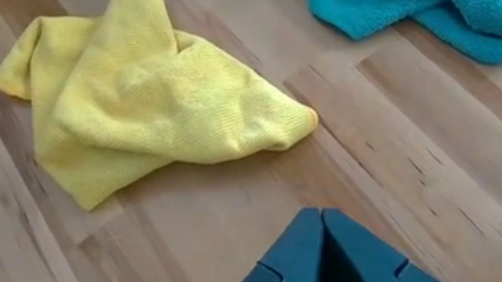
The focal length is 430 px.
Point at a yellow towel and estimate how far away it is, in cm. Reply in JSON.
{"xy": [147, 101], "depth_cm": 26.1}
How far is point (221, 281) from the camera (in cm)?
24.7
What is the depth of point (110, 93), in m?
0.271
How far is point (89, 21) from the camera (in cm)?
31.9
